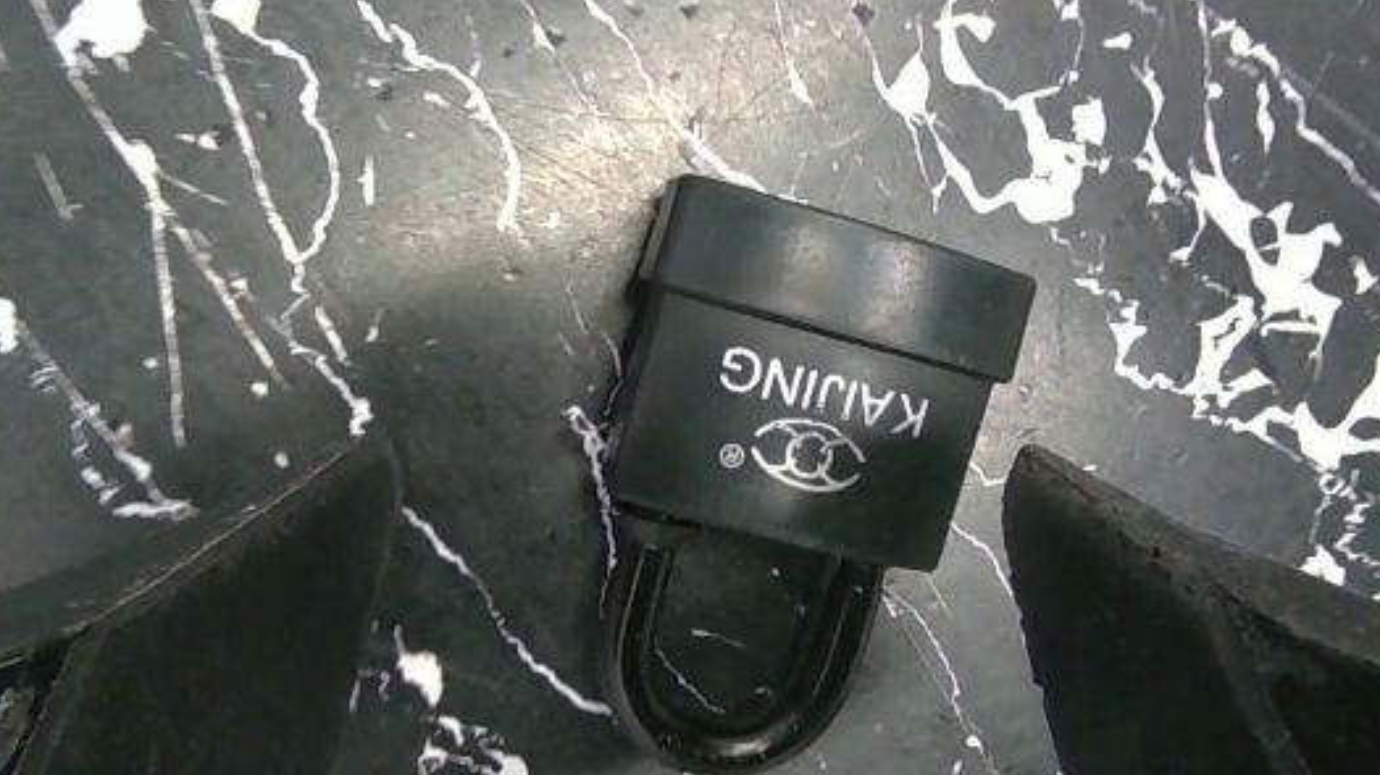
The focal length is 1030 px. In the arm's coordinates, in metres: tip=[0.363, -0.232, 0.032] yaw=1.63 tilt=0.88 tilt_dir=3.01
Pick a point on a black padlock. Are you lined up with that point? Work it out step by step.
Black padlock: at (816, 361)
Spot straight below the gripper: (693, 471)
Gap right in the image ≈ 0.015 m
Gap up in the image ≈ 0.017 m
Image right, in the arm's axes = (cos(yaw), sin(yaw)) = (cos(1.63), sin(1.63)) = (-0.059, 0.998)
Image up, in the arm's axes = (-sin(yaw), cos(yaw)) = (-0.998, -0.059)
Move = gap right * image right + gap up * image up = 0.015 * (-0.059, 0.998) + 0.017 * (-0.998, -0.059) = (-0.018, 0.014) m
New position = tip + move = (0.363, -0.232) + (-0.018, 0.014) = (0.345, -0.218) m
Length of the move = sqrt((-0.018)^2 + 0.014^2) = 0.023 m
Lined up (within 0.02 m)? 0.023 >= 0.02, so no
